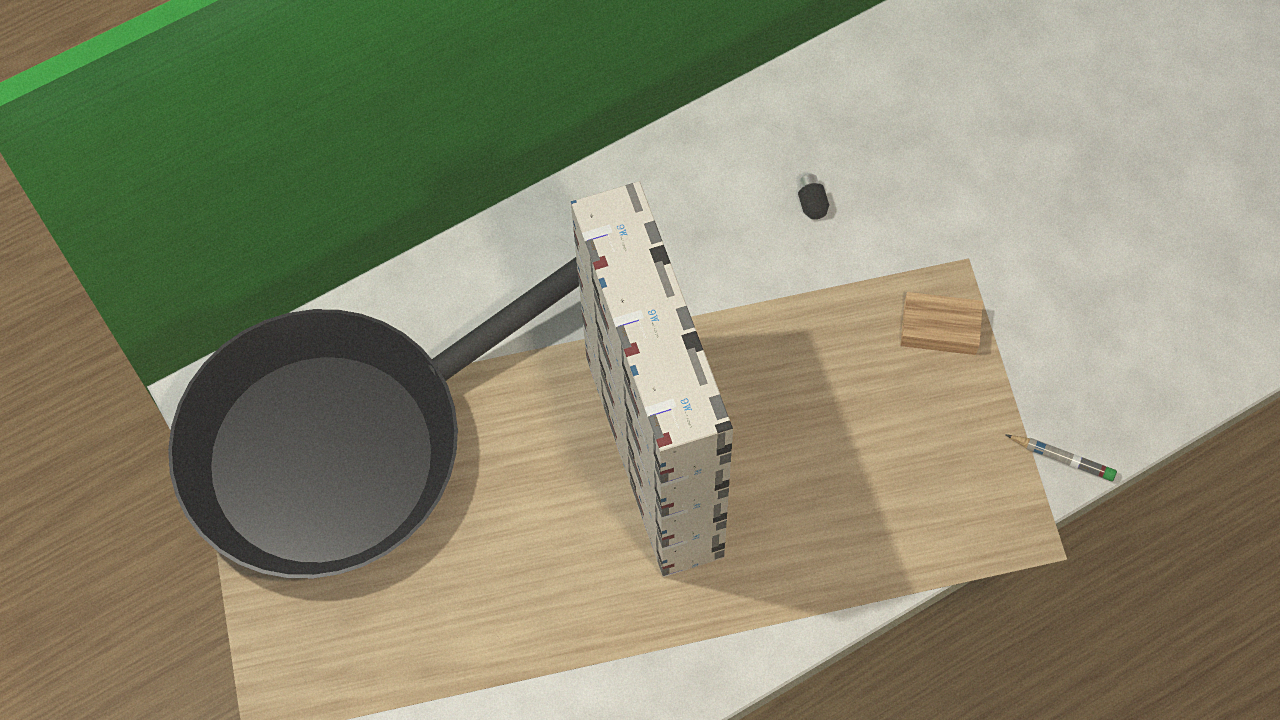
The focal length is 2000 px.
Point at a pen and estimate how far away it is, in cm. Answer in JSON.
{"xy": [1065, 457], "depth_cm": 167.9}
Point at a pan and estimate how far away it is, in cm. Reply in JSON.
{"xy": [326, 435], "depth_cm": 170.4}
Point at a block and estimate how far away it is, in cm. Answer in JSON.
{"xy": [941, 323], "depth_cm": 171.8}
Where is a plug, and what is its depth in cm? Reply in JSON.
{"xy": [812, 197], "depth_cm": 176.8}
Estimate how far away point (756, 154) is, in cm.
181.4
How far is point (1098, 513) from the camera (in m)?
2.546
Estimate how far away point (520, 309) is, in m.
1.687
